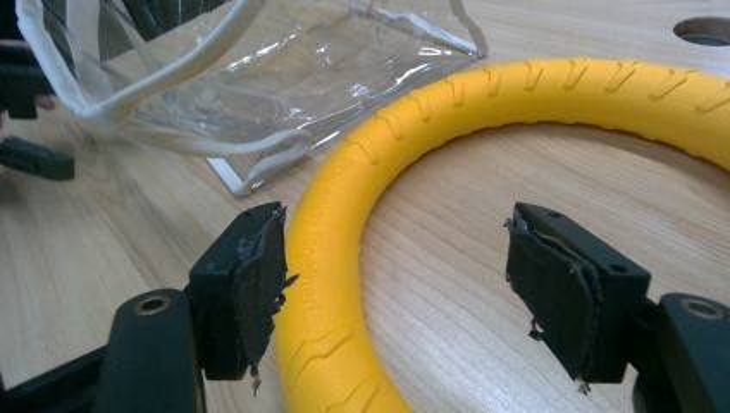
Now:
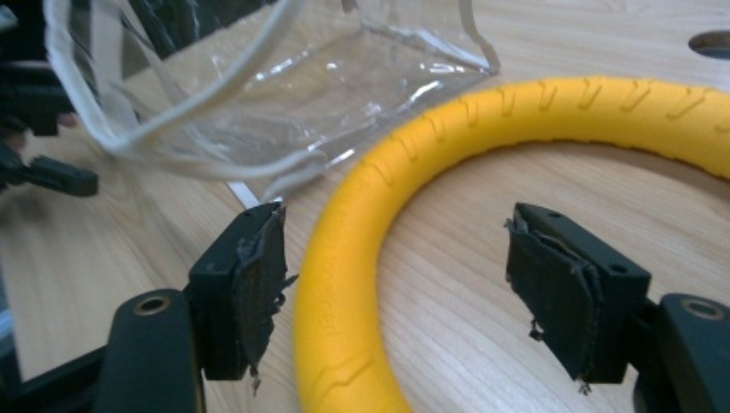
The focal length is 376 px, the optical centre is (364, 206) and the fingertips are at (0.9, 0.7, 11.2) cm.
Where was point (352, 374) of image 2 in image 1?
[332, 347]
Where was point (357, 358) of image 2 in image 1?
[337, 332]
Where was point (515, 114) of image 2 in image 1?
[501, 94]
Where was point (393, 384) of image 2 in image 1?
[374, 358]
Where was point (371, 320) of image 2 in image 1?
[353, 298]
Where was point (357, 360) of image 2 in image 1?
[337, 334]
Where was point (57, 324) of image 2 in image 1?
[34, 305]
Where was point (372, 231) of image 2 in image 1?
[356, 210]
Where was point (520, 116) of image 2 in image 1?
[506, 96]
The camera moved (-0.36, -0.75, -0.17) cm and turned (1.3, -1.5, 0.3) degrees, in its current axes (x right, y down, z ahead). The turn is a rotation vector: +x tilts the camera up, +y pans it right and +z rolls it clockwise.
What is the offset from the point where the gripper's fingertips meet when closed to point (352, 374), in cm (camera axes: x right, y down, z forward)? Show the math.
Same point in image 1: (332, 347)
Lens distortion: small
Corrected for the turn = (332, 347) rotated by (-1.3, 1.5, -0.3) degrees = (342, 357)
Shift in y = 357 - 374 = -17 px
Pixels from centre = 357 - 206 = 151 px
Depth = (focal length * move down - pixels from centre * move ahead) / shift = (376 * (-0.75) - 151 * (-0.17)) / (-17) = (-282 - (-25.67)) / (-17) = -256.33 / (-17) = 15.1 cm
Right of the camera = (x - centre x) * depth / focal length = (352 - 364) * 15.1 / 376 = -0.5 cm
Down from the camera = (y - centre y) * depth / focal length = (374 - 206) * 15.1 / 376 = 6.7 cm
From the fingertips = (right, down, depth) - fingertips = (-0.5, 6.7, 15.1) - (0.9, 0.7, 11.2) = (-1.4, 6.0, 3.9) cm
Would closing now pinch that exact spot? no
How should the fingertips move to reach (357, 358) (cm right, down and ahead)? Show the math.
Same point in image 1: (337, 332)
Lens distortion: small
Corrected for the turn = (337, 332) rotated by (-1.3, 1.5, -0.3) degrees = (347, 341)
Shift in y = 341 - 358 = -17 px
Pixels from centre = 341 - 206 = 135 px
Depth = (focal length * move down - pixels from centre * move ahead) / shift = (376 * (-0.75) - 135 * (-0.17)) / (-17) = (-282 - (-22.95)) / (-17) = -259.05 / (-17) = 15.2 cm
Right of the camera = (x - centre x) * depth / focal length = (357 - 364) * 15.2 / 376 = -0.3 cm
Down from the camera = (y - centre y) * depth / focal length = (358 - 206) * 15.2 / 376 = 6.1 cm
From the fingertips = (right, down, depth) - fingertips = (-0.3, 6.1, 15.2) - (0.9, 0.7, 11.2) = (-1.2, 5.4, 4.0) cm
Would closing now pinch that exact spot? no
